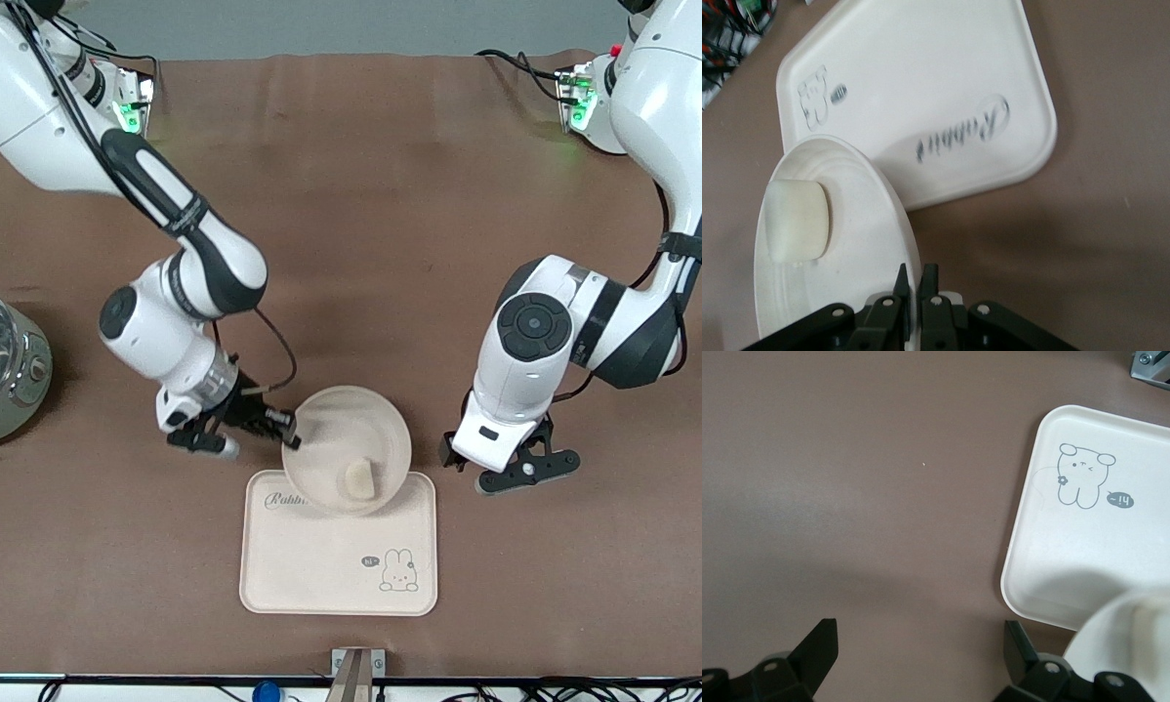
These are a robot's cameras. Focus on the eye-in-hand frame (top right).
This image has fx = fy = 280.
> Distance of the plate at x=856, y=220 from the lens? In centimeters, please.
21.4 centimetres.
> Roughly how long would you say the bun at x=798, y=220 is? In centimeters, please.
6.7 centimetres.
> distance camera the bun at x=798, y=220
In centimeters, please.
21.7 centimetres.
